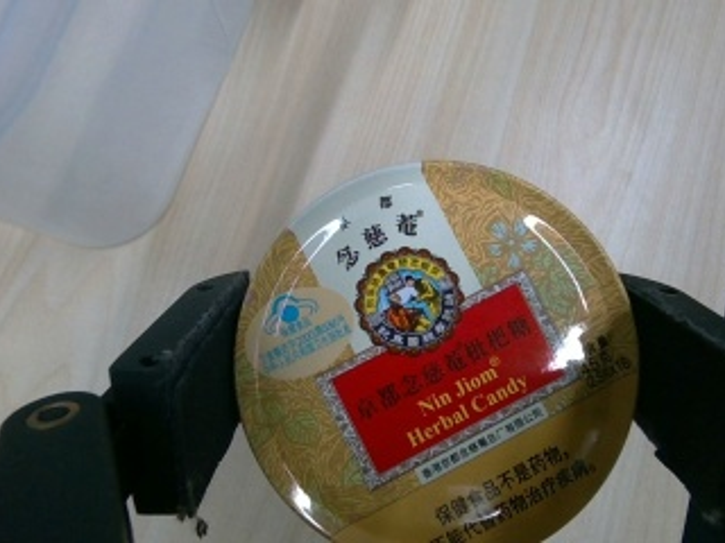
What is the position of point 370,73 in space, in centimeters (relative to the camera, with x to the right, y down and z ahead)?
(0.4, -8.2, 20.4)

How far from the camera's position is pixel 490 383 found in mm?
80

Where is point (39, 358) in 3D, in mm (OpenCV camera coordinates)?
(-118, 32, 185)

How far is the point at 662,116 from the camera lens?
0.661 ft

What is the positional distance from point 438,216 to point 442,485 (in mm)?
44

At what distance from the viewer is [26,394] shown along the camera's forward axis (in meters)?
0.183

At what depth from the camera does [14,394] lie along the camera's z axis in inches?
7.19

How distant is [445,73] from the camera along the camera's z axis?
0.670 ft

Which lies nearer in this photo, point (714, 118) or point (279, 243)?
point (279, 243)

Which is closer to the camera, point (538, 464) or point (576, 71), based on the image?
point (538, 464)

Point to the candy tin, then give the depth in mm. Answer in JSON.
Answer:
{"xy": [436, 358], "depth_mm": 80}

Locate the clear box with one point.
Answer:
(50,114)

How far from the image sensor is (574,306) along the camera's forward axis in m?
0.081

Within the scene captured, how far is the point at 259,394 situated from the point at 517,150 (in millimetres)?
158

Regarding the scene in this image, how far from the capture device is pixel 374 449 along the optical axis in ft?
0.261

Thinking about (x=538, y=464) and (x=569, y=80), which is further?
(x=569, y=80)

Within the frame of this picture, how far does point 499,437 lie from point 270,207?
13.9 centimetres

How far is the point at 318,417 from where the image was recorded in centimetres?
8.0

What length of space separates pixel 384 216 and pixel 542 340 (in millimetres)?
34
